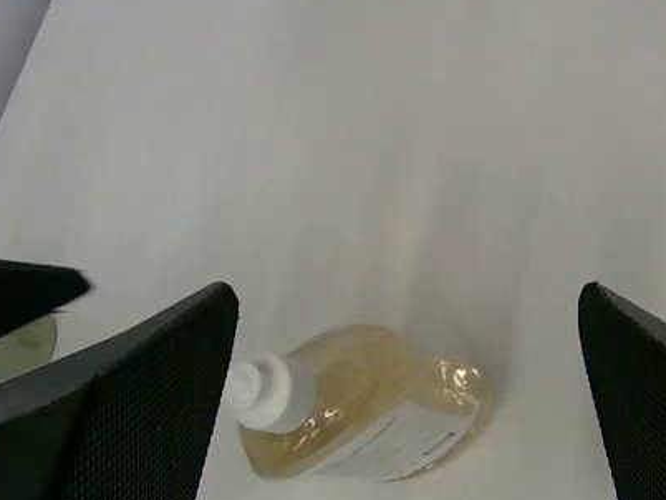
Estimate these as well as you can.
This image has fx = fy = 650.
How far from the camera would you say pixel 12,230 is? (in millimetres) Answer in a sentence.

Pixel 12,230 appears at a camera distance of 726 mm.

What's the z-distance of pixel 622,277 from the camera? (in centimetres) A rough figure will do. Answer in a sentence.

Looking through the camera, pixel 622,277 is about 37 cm away.

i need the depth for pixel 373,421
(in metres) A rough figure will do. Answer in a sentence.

Pixel 373,421 appears at a camera distance of 0.29 m.

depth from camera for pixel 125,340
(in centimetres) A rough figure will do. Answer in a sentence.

Pixel 125,340 has a depth from the camera of 12 cm.

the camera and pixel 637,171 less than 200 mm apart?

no

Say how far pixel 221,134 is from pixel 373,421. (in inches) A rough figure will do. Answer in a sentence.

The distance from pixel 221,134 to pixel 373,421 is 15 in.

